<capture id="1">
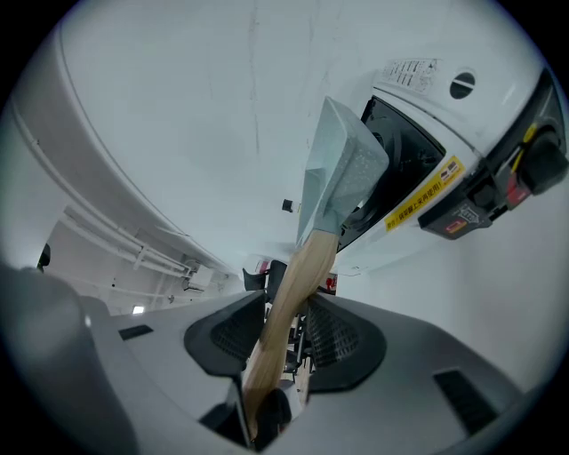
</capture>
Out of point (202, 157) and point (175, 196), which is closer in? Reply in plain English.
In the depth comparison of point (202, 157) and point (175, 196), the closer one is point (202, 157).
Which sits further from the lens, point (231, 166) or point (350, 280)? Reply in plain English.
Of point (350, 280) and point (231, 166), the camera is farther from point (231, 166).
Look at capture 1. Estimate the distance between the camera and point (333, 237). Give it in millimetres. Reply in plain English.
The camera is separated from point (333, 237) by 90 millimeters.
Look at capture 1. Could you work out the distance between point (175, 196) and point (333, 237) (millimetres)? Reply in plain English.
Taking depth into account, point (175, 196) and point (333, 237) are 986 millimeters apart.
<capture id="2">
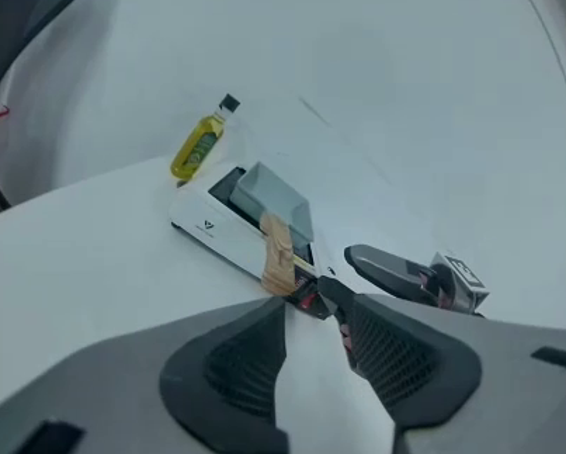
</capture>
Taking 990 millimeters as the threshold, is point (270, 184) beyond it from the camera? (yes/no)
No.
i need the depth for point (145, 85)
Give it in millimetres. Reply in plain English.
The depth of point (145, 85) is 448 millimeters.
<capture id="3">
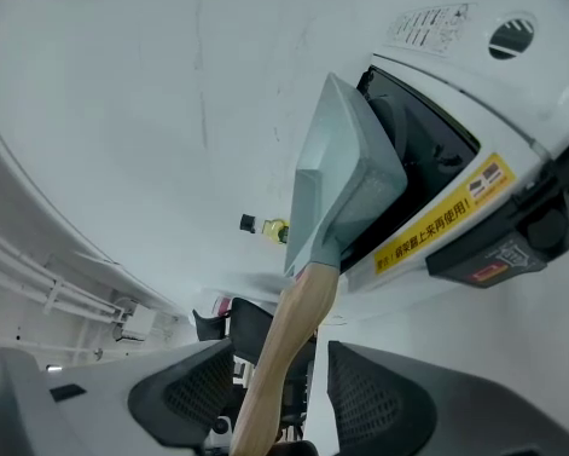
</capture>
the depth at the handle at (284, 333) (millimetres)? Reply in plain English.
Judging by eye, the handle at (284, 333) is 95 millimeters from the camera.
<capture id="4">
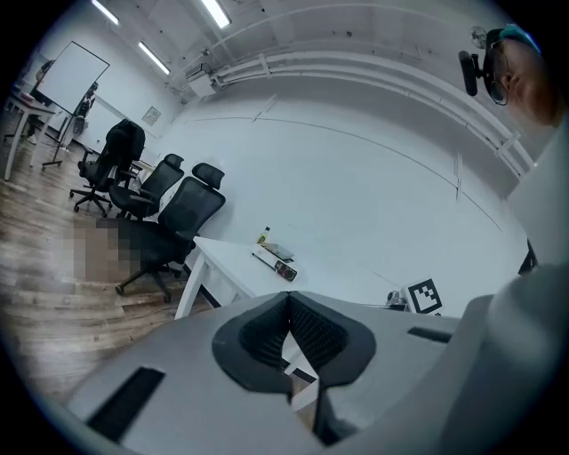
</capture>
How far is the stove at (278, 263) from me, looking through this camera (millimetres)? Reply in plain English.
The photo places the stove at (278, 263) at a depth of 798 millimeters.
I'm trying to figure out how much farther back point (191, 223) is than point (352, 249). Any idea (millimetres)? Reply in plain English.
The additional distance from the camera to point (191, 223), beyond point (352, 249), is 183 millimeters.
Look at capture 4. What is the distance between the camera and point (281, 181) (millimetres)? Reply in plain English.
Point (281, 181) has a depth from the camera of 1241 millimeters.
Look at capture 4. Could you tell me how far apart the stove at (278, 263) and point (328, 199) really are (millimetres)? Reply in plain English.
Measured point to point, the stove at (278, 263) and point (328, 199) are 656 millimeters apart.
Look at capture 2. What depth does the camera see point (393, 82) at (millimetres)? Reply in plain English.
The camera's distance to point (393, 82) comes out to 429 millimeters.
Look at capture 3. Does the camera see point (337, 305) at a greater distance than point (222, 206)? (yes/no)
No.
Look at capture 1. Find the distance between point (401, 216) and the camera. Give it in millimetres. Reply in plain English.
The distance between the lens and point (401, 216) is 98 millimeters.
